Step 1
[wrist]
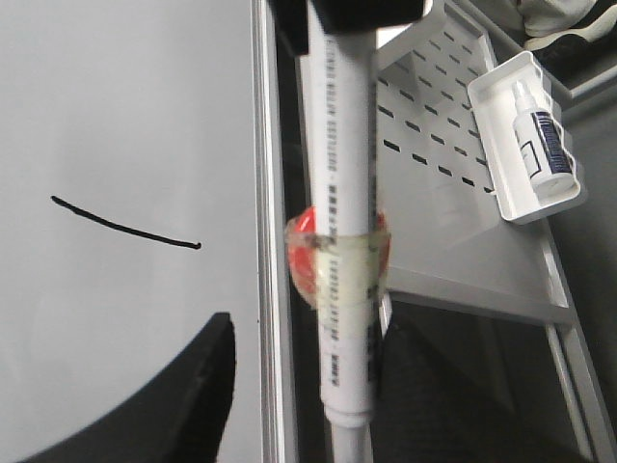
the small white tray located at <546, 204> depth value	510 millimeters
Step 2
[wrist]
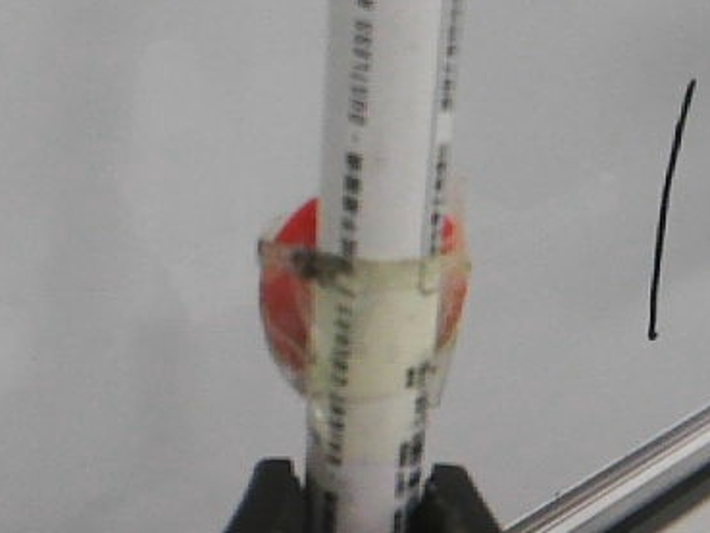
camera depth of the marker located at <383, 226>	102 millimeters
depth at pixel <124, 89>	157 millimeters
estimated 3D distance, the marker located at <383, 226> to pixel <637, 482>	208 millimeters
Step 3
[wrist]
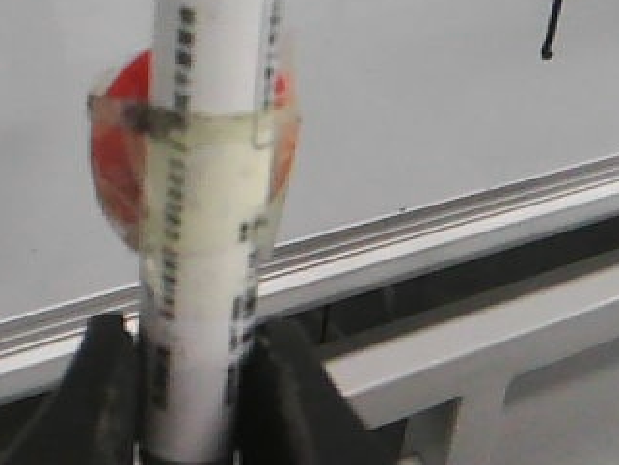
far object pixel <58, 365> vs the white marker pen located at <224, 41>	pixel <58, 365>
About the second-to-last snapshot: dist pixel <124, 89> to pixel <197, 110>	14 millimeters
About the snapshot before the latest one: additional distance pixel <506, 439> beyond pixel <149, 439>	61 millimeters
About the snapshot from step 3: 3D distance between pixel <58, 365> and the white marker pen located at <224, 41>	126 millimeters
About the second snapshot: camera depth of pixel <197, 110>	166 millimeters
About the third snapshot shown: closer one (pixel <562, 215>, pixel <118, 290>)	pixel <118, 290>
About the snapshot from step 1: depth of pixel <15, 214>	200 millimeters
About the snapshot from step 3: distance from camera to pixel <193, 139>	104 millimeters
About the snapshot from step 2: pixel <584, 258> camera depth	238 millimeters
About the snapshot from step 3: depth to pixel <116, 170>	114 millimeters
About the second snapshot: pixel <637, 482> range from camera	281 millimeters
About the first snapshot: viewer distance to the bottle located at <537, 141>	506 millimeters
